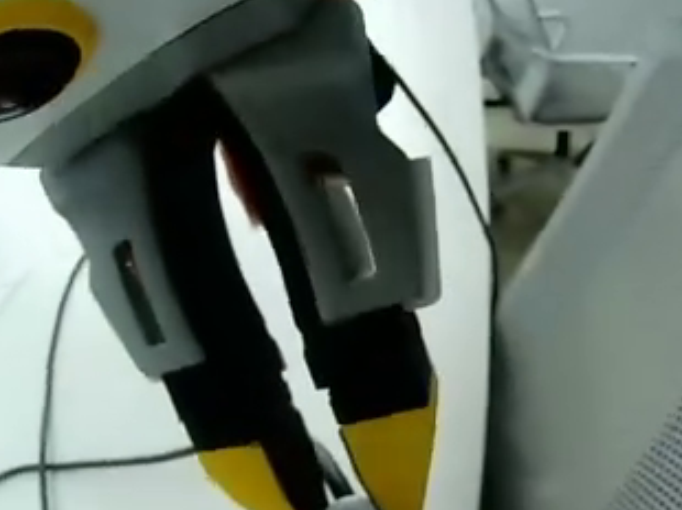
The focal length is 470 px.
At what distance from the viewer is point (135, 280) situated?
10.5 centimetres

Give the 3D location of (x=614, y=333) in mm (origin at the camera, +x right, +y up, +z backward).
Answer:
(132, -33, -195)

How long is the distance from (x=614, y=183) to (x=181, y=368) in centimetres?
21.9

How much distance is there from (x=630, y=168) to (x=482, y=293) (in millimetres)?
164

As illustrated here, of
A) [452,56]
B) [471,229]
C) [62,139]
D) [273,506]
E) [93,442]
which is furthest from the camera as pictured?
[452,56]

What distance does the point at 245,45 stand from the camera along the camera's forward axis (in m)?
0.079

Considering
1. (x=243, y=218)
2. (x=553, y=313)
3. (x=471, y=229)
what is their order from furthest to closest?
(x=243, y=218)
(x=471, y=229)
(x=553, y=313)

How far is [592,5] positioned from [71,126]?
1.581m

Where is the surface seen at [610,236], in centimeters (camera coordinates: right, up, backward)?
(13.7, 1.5, -21.1)

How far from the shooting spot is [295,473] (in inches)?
4.24

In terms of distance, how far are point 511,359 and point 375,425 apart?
223mm

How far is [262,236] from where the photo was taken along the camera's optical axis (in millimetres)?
453

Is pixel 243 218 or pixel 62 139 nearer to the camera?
pixel 62 139

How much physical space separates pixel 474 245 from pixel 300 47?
1.082 feet

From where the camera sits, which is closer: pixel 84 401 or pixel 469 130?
pixel 84 401

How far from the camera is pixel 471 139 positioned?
53.4cm

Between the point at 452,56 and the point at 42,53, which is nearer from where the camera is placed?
the point at 42,53

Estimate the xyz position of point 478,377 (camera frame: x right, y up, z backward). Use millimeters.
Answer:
(89, -78, -285)

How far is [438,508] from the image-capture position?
0.733 feet

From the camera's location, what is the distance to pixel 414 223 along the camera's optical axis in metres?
0.087

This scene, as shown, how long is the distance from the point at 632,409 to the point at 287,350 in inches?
9.32

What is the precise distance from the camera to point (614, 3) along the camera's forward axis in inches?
45.18

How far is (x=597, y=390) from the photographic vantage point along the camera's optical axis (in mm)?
198
